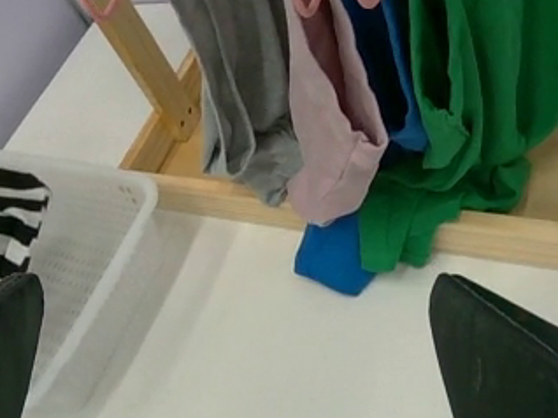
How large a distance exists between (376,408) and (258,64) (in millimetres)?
308

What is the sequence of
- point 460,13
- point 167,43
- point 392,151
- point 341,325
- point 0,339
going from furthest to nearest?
point 167,43, point 341,325, point 392,151, point 460,13, point 0,339

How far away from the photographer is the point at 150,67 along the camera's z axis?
0.781 meters

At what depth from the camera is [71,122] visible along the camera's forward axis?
0.974 m

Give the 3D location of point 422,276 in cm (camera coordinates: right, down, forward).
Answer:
(13.0, 6.2, 63.9)

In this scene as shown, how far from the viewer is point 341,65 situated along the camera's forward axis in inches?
17.20

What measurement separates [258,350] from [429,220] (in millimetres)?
200

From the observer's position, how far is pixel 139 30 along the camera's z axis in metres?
0.754

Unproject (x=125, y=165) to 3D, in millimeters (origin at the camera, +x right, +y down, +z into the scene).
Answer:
(-180, -50, 796)

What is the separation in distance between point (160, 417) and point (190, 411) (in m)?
0.031

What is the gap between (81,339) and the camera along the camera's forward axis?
602 mm

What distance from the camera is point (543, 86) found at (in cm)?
56.6

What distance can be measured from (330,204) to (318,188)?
0.053 ft

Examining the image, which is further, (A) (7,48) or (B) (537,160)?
(A) (7,48)

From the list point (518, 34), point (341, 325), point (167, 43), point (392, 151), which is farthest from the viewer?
point (167, 43)

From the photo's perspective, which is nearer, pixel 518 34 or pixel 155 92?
pixel 518 34

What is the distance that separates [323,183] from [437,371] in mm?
189

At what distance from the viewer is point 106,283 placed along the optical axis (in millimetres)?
624

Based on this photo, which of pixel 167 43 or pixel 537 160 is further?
pixel 167 43

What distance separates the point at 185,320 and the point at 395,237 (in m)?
0.235

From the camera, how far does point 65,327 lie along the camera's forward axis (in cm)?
74.4

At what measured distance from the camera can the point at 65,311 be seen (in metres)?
0.758

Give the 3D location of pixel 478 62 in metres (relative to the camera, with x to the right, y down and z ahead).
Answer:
(0.136, -0.101, 0.476)
